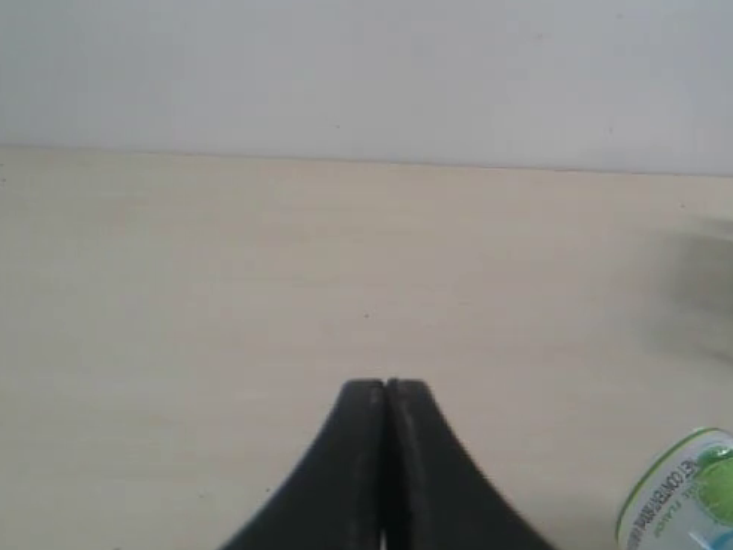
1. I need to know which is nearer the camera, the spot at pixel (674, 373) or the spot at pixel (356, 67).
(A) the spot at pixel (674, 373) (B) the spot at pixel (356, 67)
A
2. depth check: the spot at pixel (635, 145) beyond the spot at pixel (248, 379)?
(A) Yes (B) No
A
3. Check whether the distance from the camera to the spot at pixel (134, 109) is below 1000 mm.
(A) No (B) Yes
B
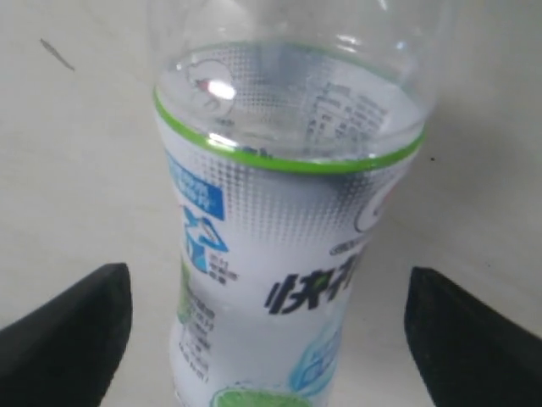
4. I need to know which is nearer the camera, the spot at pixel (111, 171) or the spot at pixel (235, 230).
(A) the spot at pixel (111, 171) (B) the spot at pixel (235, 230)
B
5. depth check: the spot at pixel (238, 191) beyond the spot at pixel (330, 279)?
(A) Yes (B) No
B
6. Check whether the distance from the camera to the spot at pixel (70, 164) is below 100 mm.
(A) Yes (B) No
B
